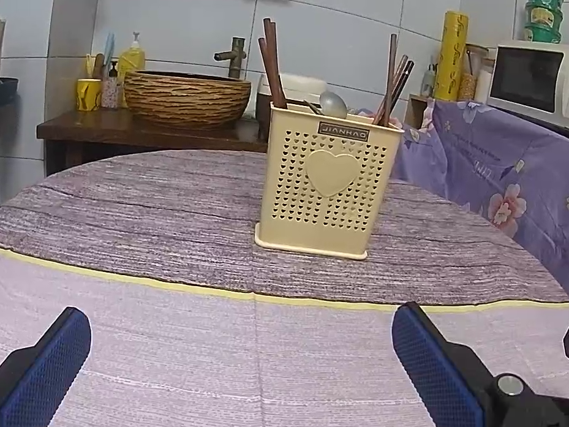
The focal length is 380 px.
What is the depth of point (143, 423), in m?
0.186
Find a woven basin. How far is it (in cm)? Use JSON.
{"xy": [187, 99], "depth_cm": 94.7}
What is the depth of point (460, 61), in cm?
117.1
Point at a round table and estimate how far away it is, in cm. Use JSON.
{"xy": [229, 378], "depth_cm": 23.2}
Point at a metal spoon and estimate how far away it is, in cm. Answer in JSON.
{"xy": [333, 103], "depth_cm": 40.0}
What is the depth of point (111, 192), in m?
0.507
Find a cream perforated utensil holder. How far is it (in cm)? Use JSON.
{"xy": [325, 188], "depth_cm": 39.0}
